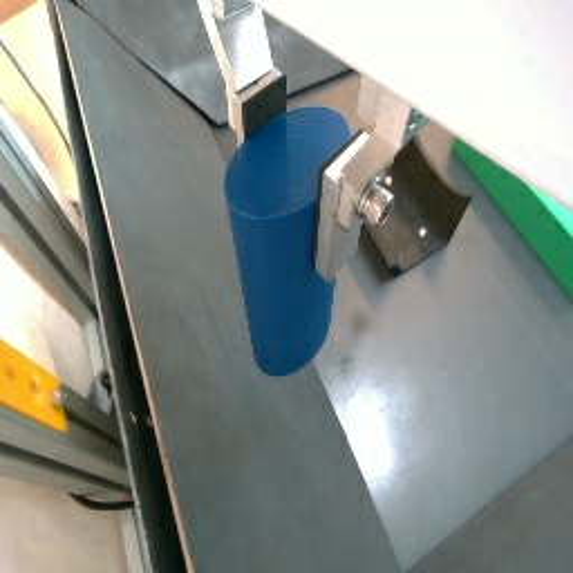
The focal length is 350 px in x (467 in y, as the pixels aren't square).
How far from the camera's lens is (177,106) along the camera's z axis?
507 mm

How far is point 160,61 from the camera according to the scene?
51.2 centimetres

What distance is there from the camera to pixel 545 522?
30.8 cm

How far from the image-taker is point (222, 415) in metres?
0.27

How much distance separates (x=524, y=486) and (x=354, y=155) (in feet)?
1.20

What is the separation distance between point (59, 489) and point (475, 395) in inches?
16.79

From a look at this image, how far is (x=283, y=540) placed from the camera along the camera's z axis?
9.90 inches

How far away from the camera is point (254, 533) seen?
0.24 m

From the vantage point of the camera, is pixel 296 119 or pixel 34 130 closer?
pixel 296 119

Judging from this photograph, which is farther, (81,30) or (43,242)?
(81,30)

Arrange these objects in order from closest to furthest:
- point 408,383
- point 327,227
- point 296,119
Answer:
point 327,227, point 296,119, point 408,383

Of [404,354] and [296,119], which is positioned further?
[404,354]

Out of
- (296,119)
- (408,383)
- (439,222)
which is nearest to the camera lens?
(296,119)

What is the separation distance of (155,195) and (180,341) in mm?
138

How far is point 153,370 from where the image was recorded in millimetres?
253

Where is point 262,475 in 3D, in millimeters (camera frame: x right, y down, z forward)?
(-13, 110, 269)

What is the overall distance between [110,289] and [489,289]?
0.43 meters

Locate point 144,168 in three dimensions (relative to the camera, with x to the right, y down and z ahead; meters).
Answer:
(-0.145, -0.094, 0.372)

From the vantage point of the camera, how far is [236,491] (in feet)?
0.81

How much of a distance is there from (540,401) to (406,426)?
0.15m

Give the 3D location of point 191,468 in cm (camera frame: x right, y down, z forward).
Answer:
(-6.0, 9.2, 23.4)

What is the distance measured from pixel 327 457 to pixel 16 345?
0.959 ft

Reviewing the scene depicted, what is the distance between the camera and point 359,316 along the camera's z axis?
42.6 cm
